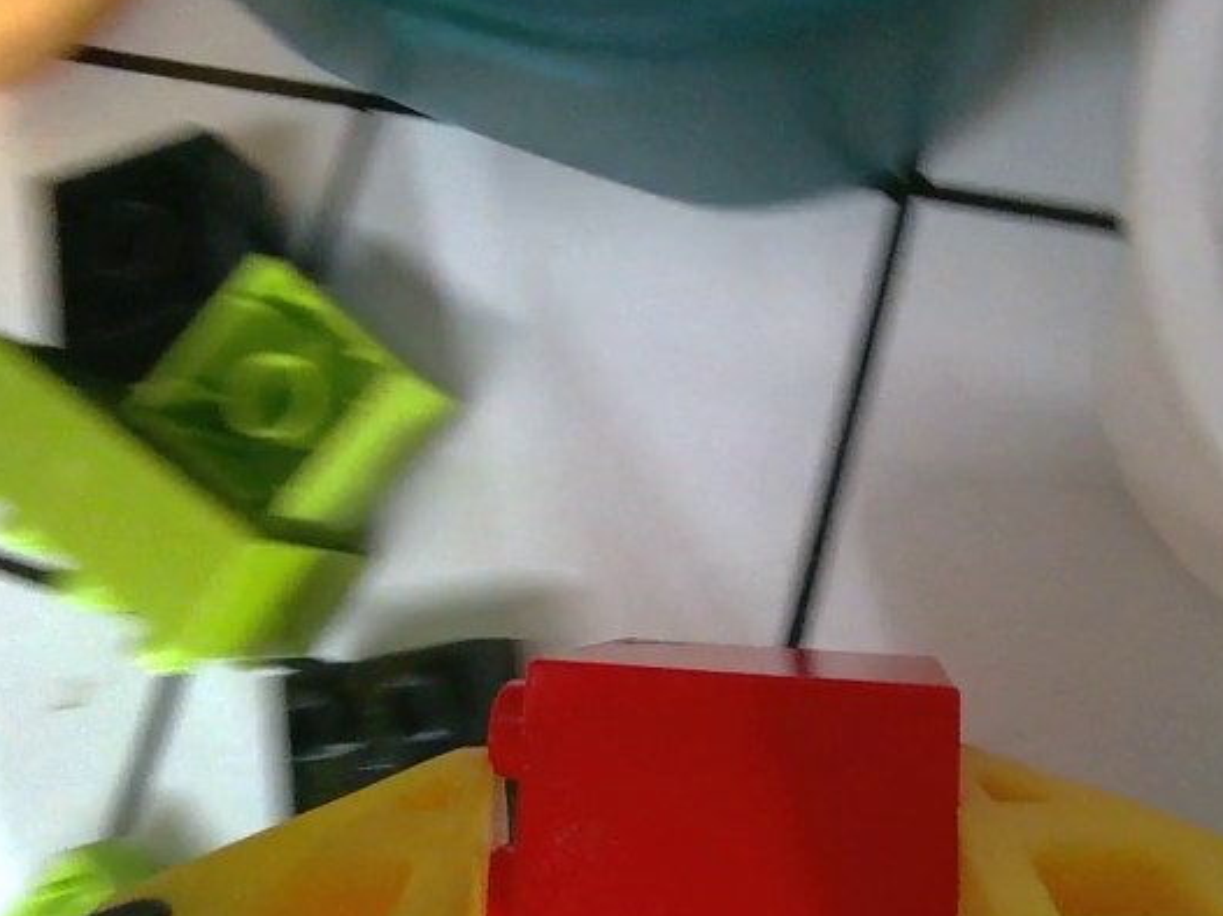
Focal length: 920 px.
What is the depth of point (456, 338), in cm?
15.7
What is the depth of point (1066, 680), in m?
0.130
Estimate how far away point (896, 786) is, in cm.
7.0
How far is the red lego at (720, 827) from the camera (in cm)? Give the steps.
Physical span: about 3.3 cm
Edge pixels: (517, 827), (956, 827)
Span in the image = 956 - 517 = 439 px
Distance = focal length * physical span / span in the image = 920 * 3.3 / 439 = 6.9 cm
